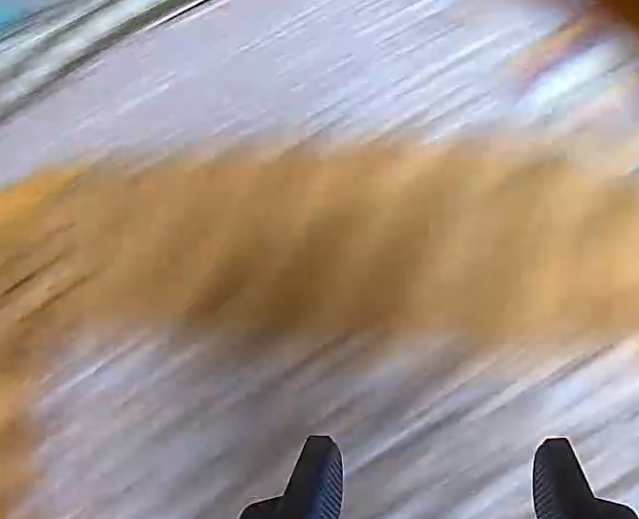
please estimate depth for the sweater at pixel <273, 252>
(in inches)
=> 11.7
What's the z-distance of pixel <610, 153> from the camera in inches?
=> 10.2
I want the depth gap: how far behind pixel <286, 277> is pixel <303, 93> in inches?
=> 5.5
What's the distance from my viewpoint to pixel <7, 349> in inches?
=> 13.1
